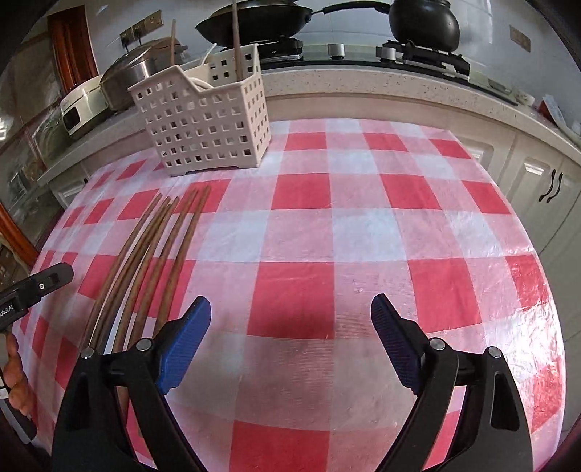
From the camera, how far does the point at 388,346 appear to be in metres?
0.085

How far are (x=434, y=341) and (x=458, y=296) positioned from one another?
93 mm

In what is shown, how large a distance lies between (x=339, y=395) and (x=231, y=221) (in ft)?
0.554

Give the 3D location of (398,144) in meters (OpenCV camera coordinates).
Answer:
(0.150, -0.134, 0.270)

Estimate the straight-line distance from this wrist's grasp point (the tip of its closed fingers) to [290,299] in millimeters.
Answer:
20

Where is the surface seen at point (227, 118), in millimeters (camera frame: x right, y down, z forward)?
(-69, -130, 209)

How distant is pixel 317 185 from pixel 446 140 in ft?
0.853

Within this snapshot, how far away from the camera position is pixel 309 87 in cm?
28.1

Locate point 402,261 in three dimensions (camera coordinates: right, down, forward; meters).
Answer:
(0.084, 0.016, 0.155)

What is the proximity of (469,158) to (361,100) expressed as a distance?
7.71 inches

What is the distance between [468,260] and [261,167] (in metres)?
0.242

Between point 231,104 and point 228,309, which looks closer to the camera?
point 228,309

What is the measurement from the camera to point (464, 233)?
0.534ft

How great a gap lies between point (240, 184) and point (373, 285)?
17.6cm

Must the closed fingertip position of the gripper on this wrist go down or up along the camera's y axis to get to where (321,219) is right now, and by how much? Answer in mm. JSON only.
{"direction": "up", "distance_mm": 55}

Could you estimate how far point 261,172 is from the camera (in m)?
0.252

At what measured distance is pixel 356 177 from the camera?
0.227 meters

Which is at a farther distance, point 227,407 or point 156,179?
point 156,179

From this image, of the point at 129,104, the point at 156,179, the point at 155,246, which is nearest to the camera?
the point at 155,246

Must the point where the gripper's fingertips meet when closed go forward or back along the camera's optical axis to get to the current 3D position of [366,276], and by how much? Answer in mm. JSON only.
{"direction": "forward", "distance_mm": 22}

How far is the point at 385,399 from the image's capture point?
9.7cm

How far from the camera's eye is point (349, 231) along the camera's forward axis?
180 mm

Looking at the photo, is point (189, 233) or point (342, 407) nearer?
point (342, 407)

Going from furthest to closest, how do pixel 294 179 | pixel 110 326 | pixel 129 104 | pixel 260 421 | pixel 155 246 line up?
pixel 129 104 → pixel 294 179 → pixel 155 246 → pixel 110 326 → pixel 260 421

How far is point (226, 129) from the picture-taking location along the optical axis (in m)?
0.222

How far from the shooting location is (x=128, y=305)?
0.149 m

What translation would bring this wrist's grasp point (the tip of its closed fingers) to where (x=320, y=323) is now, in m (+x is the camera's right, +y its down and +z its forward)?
(0.017, 0.016, 0.006)
